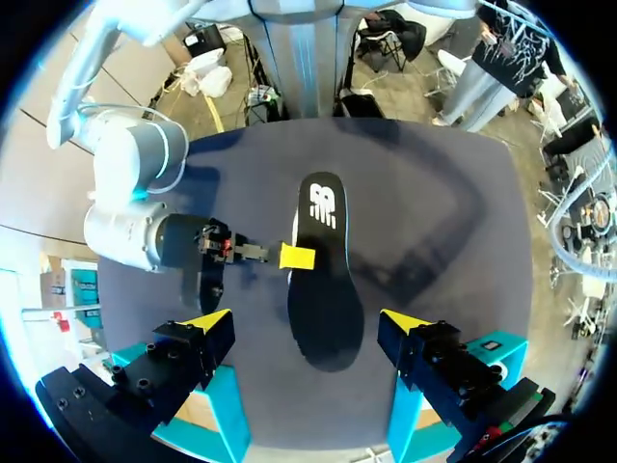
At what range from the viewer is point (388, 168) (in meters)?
0.457

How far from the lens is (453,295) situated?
0.398 metres

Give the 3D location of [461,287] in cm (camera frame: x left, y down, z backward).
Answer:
(-39.3, 13.2, -39.9)

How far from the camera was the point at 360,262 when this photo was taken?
1.412 ft

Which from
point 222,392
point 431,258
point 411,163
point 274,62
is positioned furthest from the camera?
point 274,62

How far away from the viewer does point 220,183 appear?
0.484 m

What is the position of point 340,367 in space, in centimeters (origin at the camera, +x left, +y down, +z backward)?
(-4.4, 17.2, -22.4)

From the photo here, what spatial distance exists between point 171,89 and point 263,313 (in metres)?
2.827

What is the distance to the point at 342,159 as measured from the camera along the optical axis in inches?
18.46

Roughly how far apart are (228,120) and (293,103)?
956 millimetres

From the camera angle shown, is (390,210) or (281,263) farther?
(390,210)

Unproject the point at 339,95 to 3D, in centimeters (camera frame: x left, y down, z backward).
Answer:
(-19.6, -83.8, -99.9)

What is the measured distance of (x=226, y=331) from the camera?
9.4cm

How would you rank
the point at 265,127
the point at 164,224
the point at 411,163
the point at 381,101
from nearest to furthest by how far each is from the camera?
the point at 164,224 < the point at 411,163 < the point at 265,127 < the point at 381,101

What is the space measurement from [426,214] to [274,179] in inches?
14.98

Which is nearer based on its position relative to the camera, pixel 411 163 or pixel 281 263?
pixel 281 263

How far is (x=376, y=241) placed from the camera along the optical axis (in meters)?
0.434

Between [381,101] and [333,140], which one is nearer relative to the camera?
[333,140]

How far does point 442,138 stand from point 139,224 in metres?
0.726

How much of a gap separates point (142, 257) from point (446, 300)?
0.600m

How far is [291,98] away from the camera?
74.4 cm

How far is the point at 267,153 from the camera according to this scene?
48.6 cm

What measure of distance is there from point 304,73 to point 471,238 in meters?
0.761
